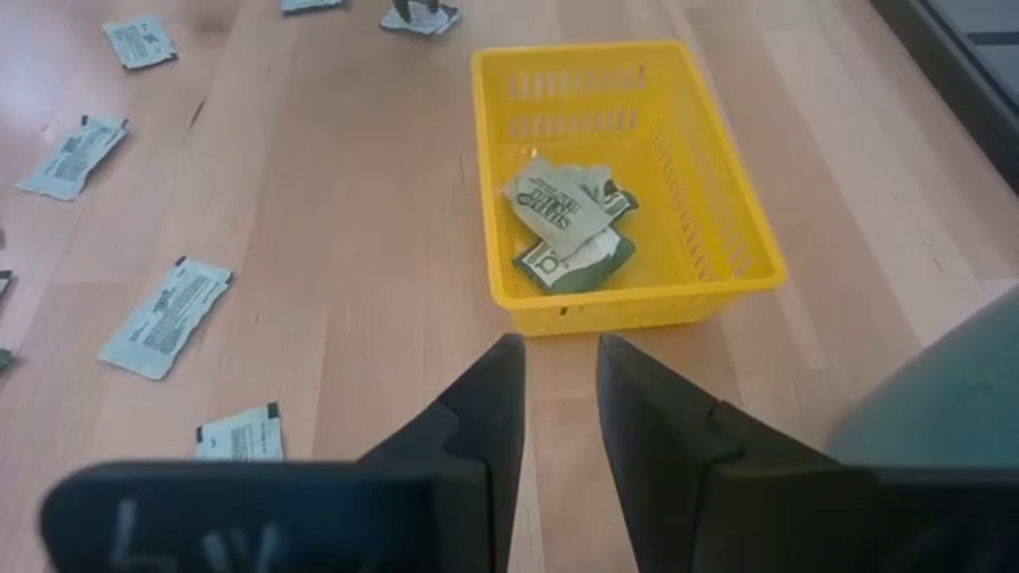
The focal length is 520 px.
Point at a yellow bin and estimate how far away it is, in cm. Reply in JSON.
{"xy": [589, 104], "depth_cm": 28.7}
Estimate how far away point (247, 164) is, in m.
0.30
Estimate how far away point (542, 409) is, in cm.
22.3
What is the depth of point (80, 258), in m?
0.26
